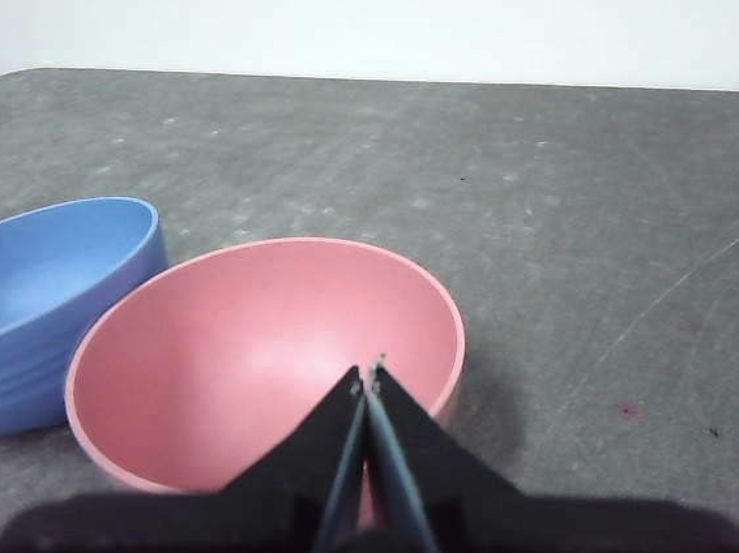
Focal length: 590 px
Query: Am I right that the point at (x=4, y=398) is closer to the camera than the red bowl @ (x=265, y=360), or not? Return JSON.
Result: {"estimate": true}
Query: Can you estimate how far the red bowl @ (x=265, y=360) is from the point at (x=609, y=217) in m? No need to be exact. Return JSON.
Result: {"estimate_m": 0.28}
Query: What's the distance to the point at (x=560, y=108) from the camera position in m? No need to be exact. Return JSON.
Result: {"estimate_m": 0.64}
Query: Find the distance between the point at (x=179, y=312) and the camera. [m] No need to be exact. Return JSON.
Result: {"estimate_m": 0.28}
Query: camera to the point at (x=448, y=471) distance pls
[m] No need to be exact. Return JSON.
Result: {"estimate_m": 0.09}
